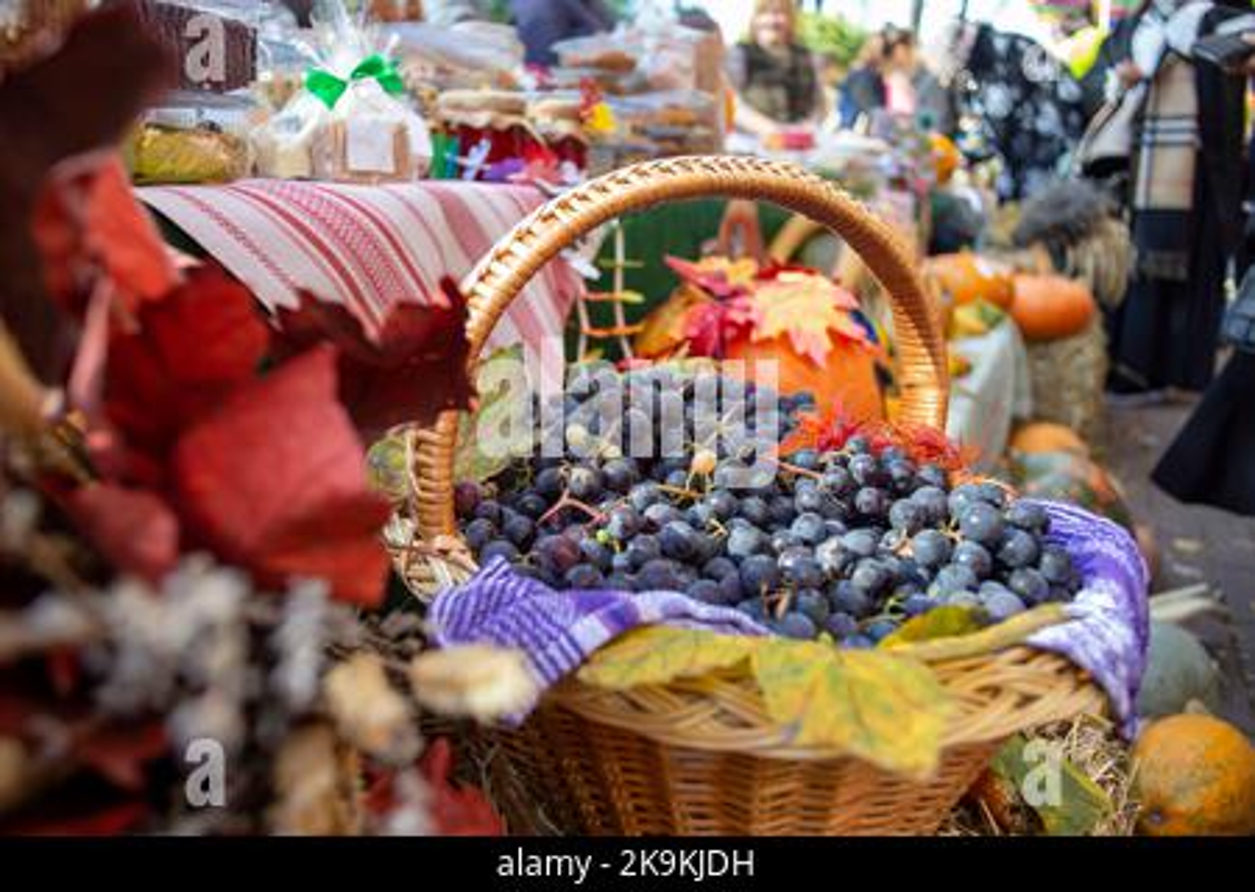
Q1. Ignore everything else; how wide is the wicker basket at (723, 714), in m?
A1. Close to 0.39 m.

Q2. Calculate the distance from the patterned scarf at (1167, 171) to the red striped cloth at (369, 243). (in m)
A2. I get 2.70 m.

